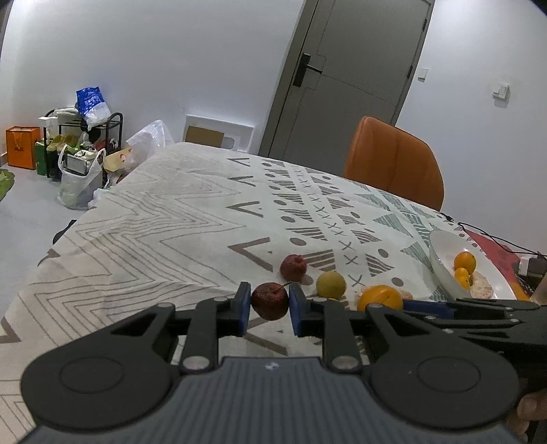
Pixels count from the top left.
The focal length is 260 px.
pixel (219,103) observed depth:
1.466 m
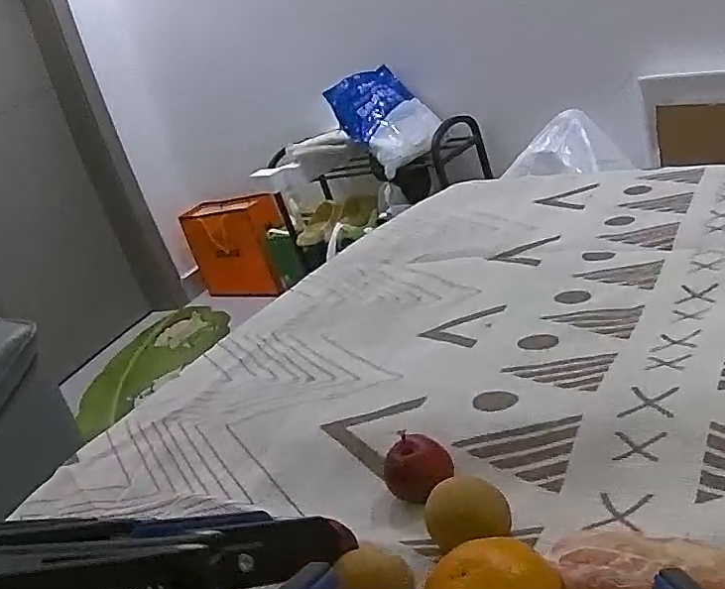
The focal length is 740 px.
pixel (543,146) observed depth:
1.631 m
